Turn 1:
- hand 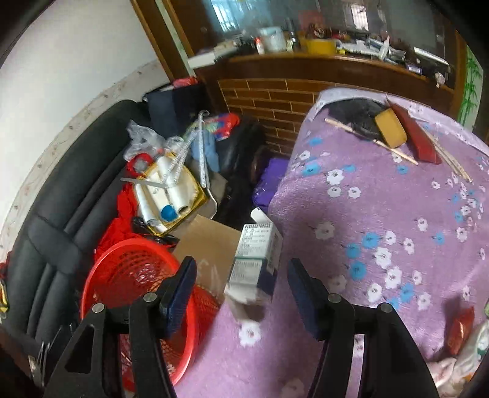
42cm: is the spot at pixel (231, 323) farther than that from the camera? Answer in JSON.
{"result": false}

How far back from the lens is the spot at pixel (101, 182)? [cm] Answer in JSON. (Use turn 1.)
{"result_cm": 75.3}

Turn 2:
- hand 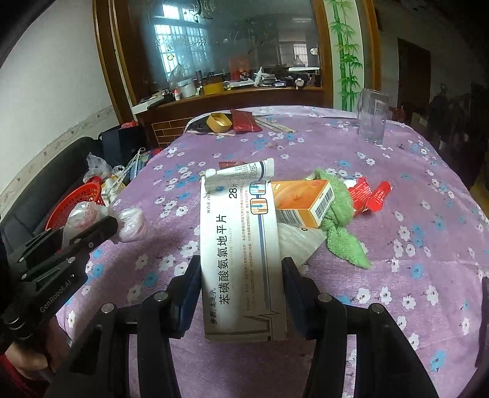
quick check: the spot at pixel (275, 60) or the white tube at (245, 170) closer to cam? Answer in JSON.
{"result": "white tube at (245, 170)"}

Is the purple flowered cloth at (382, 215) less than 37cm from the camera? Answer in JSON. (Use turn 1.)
{"result": true}

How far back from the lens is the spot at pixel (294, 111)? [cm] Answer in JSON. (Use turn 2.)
{"result_cm": 61.3}

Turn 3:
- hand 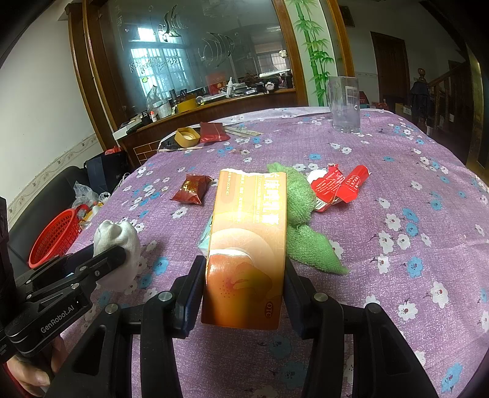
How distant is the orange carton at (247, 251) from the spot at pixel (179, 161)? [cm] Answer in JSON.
{"result_cm": 42.4}

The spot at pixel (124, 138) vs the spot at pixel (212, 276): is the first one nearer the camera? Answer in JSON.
{"result": false}

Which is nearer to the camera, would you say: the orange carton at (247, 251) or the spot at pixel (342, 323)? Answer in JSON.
{"result": "spot at pixel (342, 323)"}

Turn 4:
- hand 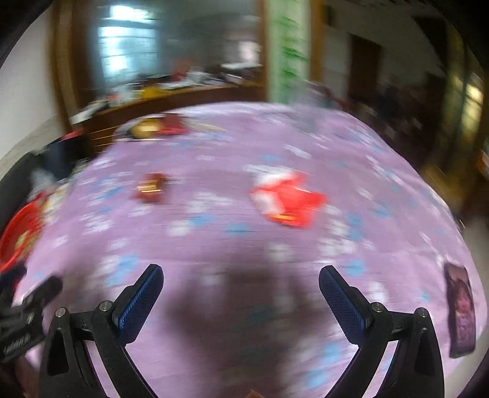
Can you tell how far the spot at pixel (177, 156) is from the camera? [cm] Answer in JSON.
{"result_cm": 37.8}

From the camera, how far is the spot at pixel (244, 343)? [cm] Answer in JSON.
{"result_cm": 13.6}

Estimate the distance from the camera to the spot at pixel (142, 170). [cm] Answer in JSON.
{"result_cm": 34.7}

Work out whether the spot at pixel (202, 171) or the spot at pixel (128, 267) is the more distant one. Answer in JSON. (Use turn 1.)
{"result": "spot at pixel (202, 171)"}

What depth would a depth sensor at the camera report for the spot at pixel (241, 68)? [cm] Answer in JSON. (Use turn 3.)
{"result_cm": 79.3}

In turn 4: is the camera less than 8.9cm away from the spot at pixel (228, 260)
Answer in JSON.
{"result": false}

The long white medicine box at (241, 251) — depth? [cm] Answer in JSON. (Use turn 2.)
{"result_cm": 11.3}

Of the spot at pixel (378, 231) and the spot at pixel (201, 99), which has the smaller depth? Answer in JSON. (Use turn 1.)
{"result": "spot at pixel (378, 231)"}

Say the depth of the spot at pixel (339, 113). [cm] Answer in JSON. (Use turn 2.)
{"result_cm": 56.9}

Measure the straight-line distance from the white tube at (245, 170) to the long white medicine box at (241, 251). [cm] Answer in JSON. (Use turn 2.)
{"result_cm": 5.3}

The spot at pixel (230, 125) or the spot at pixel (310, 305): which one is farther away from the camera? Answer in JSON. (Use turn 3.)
{"result": "spot at pixel (230, 125)"}

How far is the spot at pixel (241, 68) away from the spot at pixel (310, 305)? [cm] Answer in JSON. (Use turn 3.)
{"result_cm": 108.2}

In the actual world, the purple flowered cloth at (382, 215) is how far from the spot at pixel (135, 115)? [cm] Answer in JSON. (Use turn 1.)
{"result_cm": 111.2}

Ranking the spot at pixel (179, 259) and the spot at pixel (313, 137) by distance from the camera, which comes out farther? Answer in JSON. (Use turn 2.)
{"result": "spot at pixel (313, 137)"}

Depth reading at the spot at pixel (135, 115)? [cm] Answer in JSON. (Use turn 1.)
{"result_cm": 80.8}

